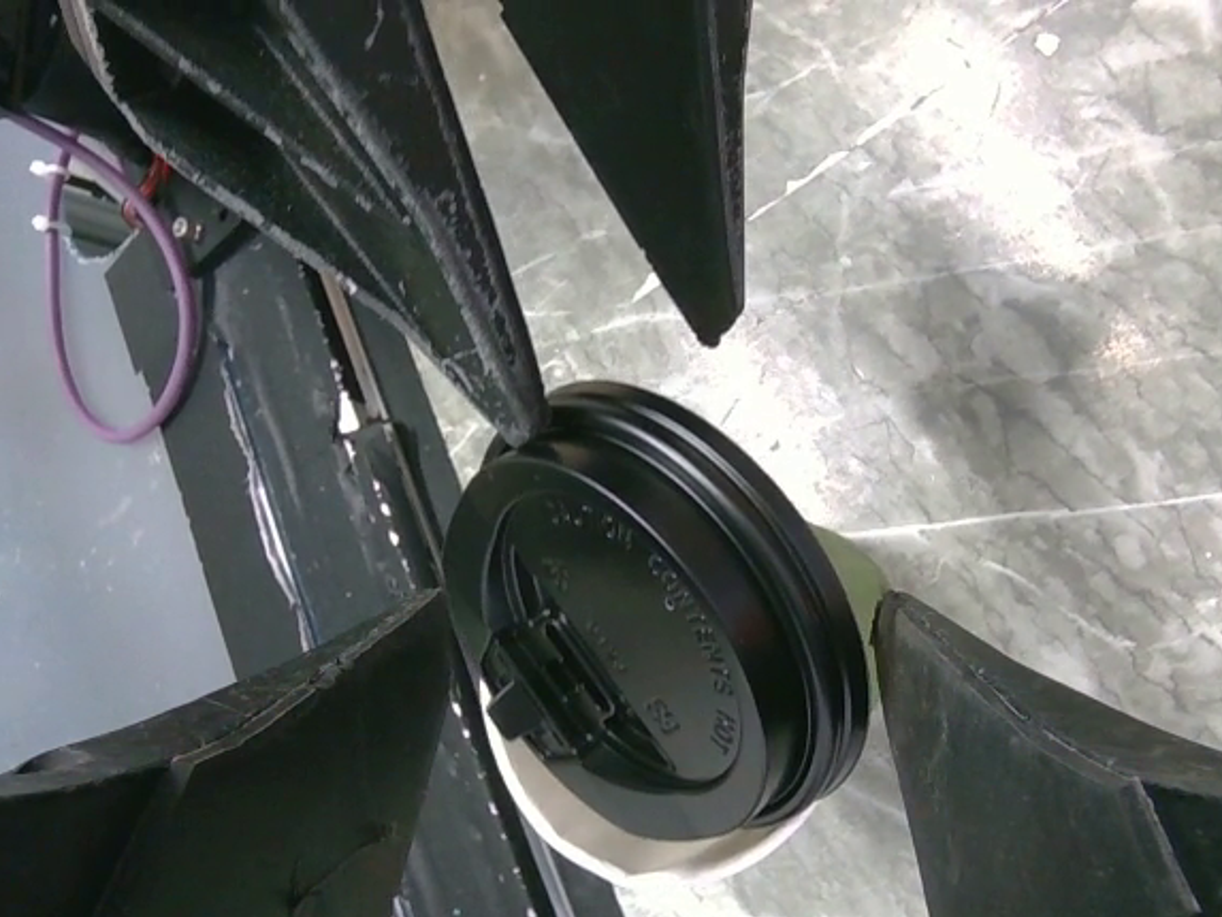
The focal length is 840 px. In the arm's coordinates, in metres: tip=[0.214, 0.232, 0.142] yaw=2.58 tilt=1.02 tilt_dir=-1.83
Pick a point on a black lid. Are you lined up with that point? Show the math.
Black lid: pixel (655, 623)
Where the gripper would land if lowered straight down: (661, 610)
Gap right in the picture: about 0.008 m
Gap up in the picture: about -0.002 m
Picture right, in the arm's axes = (cos(yaw), sin(yaw)) = (cos(2.58), sin(2.58)) = (-0.846, 0.533)
Picture up, in the arm's axes = (-sin(yaw), cos(yaw)) = (-0.533, -0.846)
Move = gap right * picture right + gap up * picture up = 0.008 * (-0.846, 0.533) + (-0.002) * (-0.533, -0.846) = (-0.006, 0.006) m
Goal = tip + move = (0.214, 0.232) + (-0.006, 0.006) = (0.208, 0.238) m
Distance to move = sqrt((-0.006)^2 + 0.006^2) = 0.008 m
Lined up (within 0.02 m)? 0.008 < 0.02, so yes
